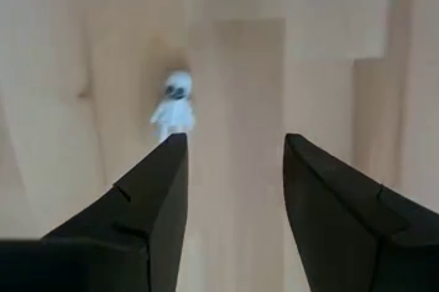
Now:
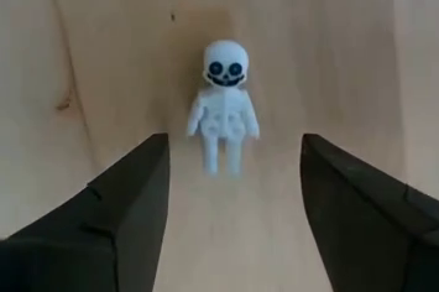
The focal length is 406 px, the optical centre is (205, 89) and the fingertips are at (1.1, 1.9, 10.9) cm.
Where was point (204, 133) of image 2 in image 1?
[161, 122]
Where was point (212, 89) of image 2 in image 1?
[169, 99]
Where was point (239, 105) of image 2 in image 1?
[182, 110]
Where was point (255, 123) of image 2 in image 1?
[191, 120]
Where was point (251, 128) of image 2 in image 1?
[187, 123]
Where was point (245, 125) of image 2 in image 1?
[184, 121]
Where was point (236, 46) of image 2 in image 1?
[185, 75]
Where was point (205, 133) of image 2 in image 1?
[161, 123]
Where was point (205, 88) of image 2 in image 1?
[165, 98]
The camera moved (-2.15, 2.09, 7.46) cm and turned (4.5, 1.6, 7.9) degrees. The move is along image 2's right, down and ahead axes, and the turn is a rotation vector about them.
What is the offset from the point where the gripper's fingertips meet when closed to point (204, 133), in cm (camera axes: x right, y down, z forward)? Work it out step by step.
Match in image 1: (161, 122)
Lens distortion: small
Without the rotation = (161, 122) rotated by (-4.5, -1.6, -7.9) degrees = (156, 161)
Shift in x = 156 - 204 = -48 px
Pixels from centre = 156 - 205 = -49 px
Depth = (focal length × move right - pixels from centre × move ahead) / shift = (406 × (-2.15) - (-49) × 7.46) / (-48) = (-872.9 - (-365.54)) / (-48) = -507.36 / (-48) = 10.6 cm
Right of the camera = (x - centre x) × depth / focal length = (204 - 205) × 10.6 / 406 = 0.0 cm
Down from the camera = (y - centre y) × depth / focal length = (133 - 89) × 10.6 / 406 = 1.1 cm
Offset = (right, down, depth) - fingertips = (0.0, 1.1, 10.6) - (1.1, 1.9, 10.9) = (-1.1, -0.8, -0.3) cm
Between the fingers? yes
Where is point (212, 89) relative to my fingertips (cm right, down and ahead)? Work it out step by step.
Match in image 1: (169, 99)
Lens distortion: small
Without the rotation = (169, 99) rotated by (-4.5, -1.6, -7.9) degrees = (161, 137)
Shift in x = 161 - 212 = -51 px
Pixels from centre = 161 - 205 = -44 px
Depth = (focal length × move right - pixels from centre × move ahead) / shift = (406 × (-2.15) - (-44) × 7.46) / (-51) = (-872.9 - (-328.24)) / (-51) = -544.66 / (-51) = 10.7 cm
Right of the camera = (x - centre x) × depth / focal length = (212 - 205) × 10.7 / 406 = 0.2 cm
Down from the camera = (y - centre y) × depth / focal length = (89 - 89) × 10.7 / 406 = 0.0 cm
Offset = (right, down, depth) - fingertips = (0.2, 0.0, 10.7) - (1.1, 1.9, 10.9) = (-0.9, -1.9, -0.2) cm
Between the fingers? no
